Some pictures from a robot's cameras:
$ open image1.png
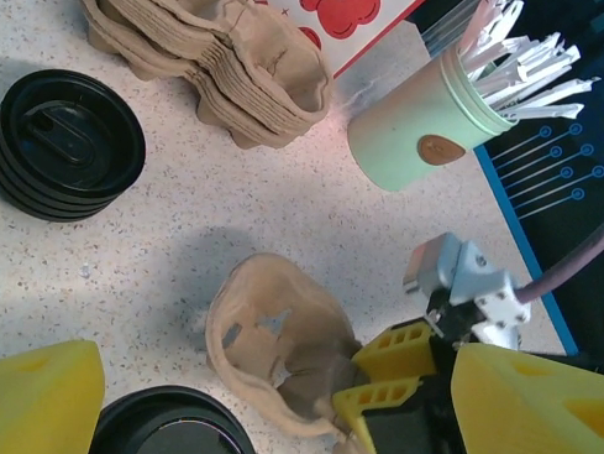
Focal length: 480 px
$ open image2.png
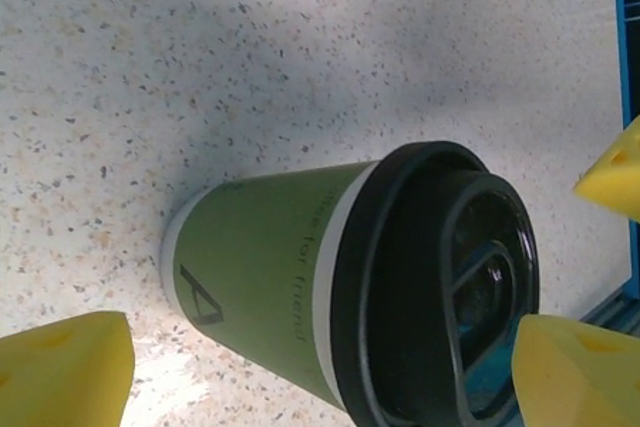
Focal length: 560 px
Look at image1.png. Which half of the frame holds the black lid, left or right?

left

